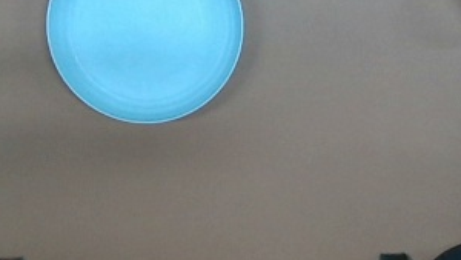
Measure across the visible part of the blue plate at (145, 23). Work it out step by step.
True size: about 20.4 cm
Edges: (46, 26), (243, 26)
Apparent size = 243 - 46 = 197 px
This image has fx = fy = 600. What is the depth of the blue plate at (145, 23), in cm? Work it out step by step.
Distance from the camera = focal length * true size / apparent size = 600 * 20.4 / 197 = 62.1 cm
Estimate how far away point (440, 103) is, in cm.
65.2
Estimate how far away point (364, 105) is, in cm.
64.9
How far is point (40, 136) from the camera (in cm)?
63.9
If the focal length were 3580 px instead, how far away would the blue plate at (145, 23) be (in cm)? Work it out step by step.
Distance from the camera = focal length * true size / apparent size = 3580 * 20.4 / 197 = 370.7 cm
